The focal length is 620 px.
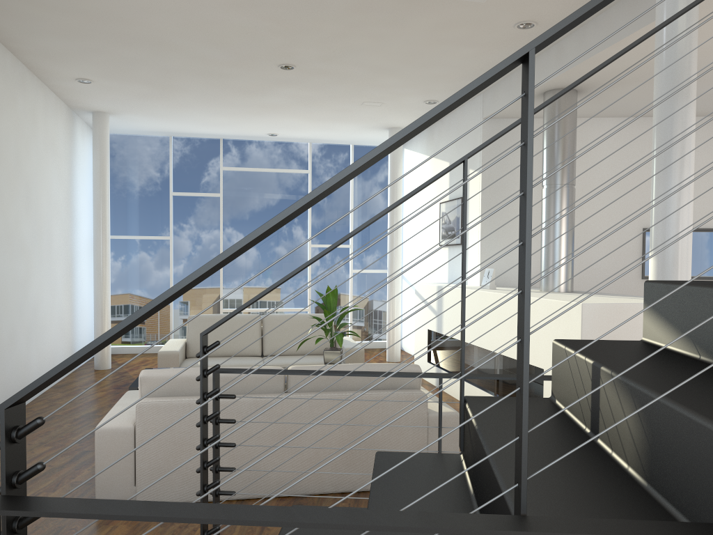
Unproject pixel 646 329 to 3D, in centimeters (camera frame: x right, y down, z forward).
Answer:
(79, 13, 168)

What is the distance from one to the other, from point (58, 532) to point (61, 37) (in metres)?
2.94

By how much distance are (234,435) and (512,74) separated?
3.26m

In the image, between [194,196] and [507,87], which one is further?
[194,196]

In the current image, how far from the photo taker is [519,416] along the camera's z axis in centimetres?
85

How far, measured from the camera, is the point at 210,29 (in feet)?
12.0

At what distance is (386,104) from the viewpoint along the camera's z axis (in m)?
5.38

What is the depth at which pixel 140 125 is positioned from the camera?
627cm

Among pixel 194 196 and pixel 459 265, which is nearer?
pixel 459 265

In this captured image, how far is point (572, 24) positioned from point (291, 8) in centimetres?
284

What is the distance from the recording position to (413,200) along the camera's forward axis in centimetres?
681

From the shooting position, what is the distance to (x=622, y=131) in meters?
4.91

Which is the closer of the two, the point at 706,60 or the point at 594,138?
the point at 706,60

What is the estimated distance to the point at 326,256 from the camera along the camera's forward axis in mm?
7265

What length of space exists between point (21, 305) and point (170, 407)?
7.59 feet

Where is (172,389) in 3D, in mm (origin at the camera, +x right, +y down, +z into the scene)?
(-801, 458, 2686)

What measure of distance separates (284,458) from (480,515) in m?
2.01

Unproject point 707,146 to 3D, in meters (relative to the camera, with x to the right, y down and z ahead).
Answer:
(2.76, -1.08, 4.86)

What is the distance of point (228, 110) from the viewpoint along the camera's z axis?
18.5 feet

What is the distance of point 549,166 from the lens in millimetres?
4157

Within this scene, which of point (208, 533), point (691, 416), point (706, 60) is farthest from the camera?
point (706, 60)

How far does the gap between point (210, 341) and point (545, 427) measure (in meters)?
4.16

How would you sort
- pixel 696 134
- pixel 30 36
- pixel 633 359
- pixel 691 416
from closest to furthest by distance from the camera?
pixel 691 416 → pixel 633 359 → pixel 30 36 → pixel 696 134
